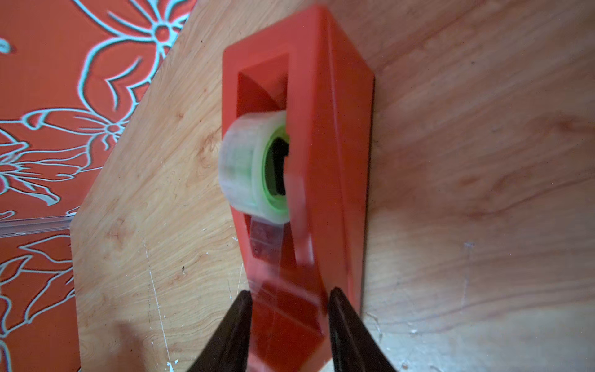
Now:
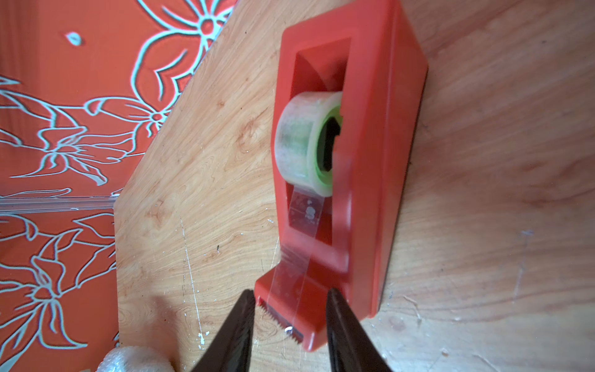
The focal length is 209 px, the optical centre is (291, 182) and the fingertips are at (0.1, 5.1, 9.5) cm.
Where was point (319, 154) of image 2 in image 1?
[268, 179]
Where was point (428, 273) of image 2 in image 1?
[385, 287]
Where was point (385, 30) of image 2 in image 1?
[321, 51]
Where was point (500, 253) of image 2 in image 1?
[447, 265]
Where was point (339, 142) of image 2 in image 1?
[289, 163]
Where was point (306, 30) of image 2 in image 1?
[246, 48]
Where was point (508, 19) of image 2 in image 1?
[442, 39]
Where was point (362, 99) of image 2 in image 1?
[306, 118]
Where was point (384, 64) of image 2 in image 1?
[324, 86]
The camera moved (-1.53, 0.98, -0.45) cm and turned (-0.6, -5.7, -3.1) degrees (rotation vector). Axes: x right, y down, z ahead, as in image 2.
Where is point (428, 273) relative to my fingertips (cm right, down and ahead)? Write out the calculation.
Match in image 1: (385, 287)
Lens distortion: small
With the camera's turn undone = (385, 287) rotated by (0.6, 5.7, 3.1) degrees = (404, 295)
Shift in x = 404 − 428 = -24 px
Pixels from centre = 404 − 291 = 113 px
Depth = (focal length × move right − pixels from centre × move ahead) ÷ shift = (209 × (-1.53) − 113 × (-0.45)) ÷ (-24) = (-319.77 − (-50.85)) ÷ (-24) = -268.92 ÷ (-24) = 11.2 cm
Right of the camera ≈ 7.4 cm
Down from the camera ≈ 4.6 cm
From the fingertips = (right, down, depth) − fingertips = (7.4, 4.6, 11.2) − (0.1, 5.1, 9.5) = (7.3, -0.5, 1.7) cm
Between the fingers? no
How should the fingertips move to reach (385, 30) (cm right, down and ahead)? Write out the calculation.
Match in image 1: (321, 51)
Lens distortion: small
With the camera's turn undone = (321, 51) rotated by (0.6, 5.7, 3.1) degrees = (350, 48)
Shift in x = 350 − 385 = -35 px
Pixels from centre = 350 − 291 = 59 px
Depth = (focal length × move right − pixels from centre × move ahead) ÷ shift = (209 × (-1.53) − 59 × (-0.45)) ÷ (-35) = (-319.77 − (-26.55)) ÷ (-35) = -293.22 ÷ (-35) = 8.4 cm
Right of the camera ≈ 3.8 cm
Down from the camera ≈ -5.7 cm
From the fingertips = (right, down, depth) − fingertips = (3.8, -5.7, 8.4) − (0.1, 5.1, 9.5) = (3.7, -10.8, -1.1) cm
Between the fingers? no
